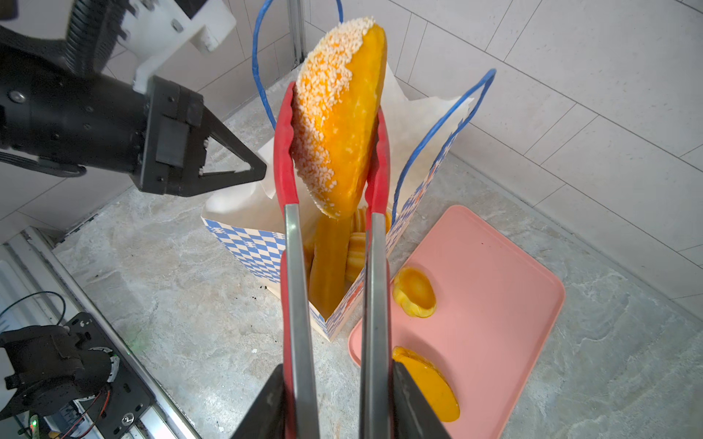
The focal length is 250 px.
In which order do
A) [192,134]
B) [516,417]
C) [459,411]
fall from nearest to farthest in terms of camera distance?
[192,134]
[459,411]
[516,417]

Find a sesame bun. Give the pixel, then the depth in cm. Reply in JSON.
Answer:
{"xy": [339, 113], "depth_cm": 11.0}

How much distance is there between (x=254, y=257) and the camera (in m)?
0.279

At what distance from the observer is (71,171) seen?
16.1 cm

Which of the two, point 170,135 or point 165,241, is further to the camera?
point 165,241

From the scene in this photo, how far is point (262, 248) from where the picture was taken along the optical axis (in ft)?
0.811

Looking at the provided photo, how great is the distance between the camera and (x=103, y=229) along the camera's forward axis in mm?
491

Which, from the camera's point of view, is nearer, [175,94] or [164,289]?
[175,94]

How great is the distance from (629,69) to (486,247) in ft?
1.017

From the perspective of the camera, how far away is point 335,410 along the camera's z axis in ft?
1.306

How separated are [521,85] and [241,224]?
1.736 ft

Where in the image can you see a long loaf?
[328,262]

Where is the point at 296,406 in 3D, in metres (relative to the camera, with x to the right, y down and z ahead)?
(-0.012, 0.046, 0.072)

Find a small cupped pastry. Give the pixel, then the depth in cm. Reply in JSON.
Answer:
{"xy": [415, 293], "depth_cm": 41.7}

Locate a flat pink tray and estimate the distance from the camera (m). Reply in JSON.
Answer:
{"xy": [494, 284], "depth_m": 0.483}

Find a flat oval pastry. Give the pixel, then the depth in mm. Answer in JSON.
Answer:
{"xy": [429, 388], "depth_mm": 370}

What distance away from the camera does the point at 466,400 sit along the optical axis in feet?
1.344

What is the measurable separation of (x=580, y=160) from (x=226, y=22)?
60.3cm

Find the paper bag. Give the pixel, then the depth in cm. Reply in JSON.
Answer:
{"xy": [247, 243], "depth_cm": 24.5}

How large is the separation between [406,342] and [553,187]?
1.453 ft

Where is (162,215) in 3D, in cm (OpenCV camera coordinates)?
(-36.1, -4.3, 50.7)

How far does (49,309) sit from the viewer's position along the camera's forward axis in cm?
42.6

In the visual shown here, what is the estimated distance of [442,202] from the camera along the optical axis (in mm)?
550
